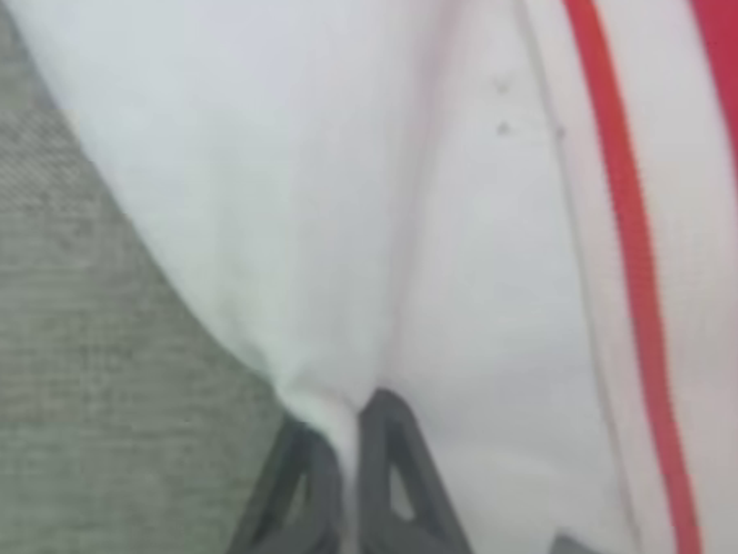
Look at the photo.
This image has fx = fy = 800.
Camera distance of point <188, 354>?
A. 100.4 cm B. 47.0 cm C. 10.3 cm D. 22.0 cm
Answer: C. 10.3 cm
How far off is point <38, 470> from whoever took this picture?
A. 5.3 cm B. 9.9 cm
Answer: B. 9.9 cm
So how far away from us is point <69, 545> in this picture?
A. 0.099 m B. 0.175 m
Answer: A. 0.099 m
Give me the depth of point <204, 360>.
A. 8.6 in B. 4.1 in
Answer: B. 4.1 in
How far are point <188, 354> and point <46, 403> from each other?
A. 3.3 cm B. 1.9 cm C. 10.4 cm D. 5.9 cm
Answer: B. 1.9 cm
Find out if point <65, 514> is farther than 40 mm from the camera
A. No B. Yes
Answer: B. Yes
